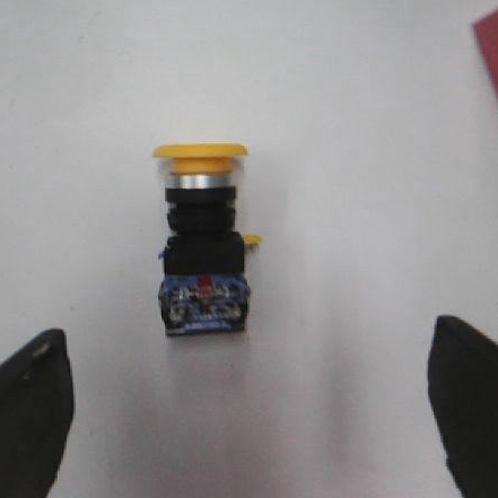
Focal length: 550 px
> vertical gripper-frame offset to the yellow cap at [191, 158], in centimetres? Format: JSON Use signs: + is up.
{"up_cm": 1.8}
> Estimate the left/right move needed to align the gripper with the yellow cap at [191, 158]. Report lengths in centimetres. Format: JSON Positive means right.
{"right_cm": -2.5}
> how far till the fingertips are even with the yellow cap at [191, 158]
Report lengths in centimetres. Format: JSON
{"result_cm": 10.3}
